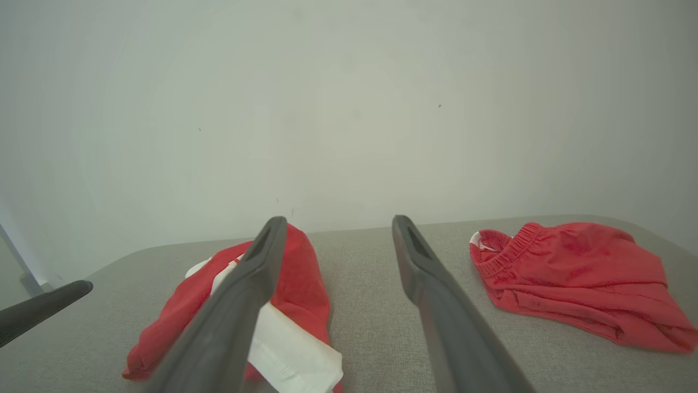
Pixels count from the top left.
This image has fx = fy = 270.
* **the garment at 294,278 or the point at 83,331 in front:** garment at 294,278
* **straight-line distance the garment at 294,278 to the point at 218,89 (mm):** 536
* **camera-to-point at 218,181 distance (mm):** 676
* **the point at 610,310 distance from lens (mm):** 219
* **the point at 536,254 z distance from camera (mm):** 266
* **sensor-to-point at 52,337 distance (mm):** 371
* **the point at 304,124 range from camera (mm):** 593
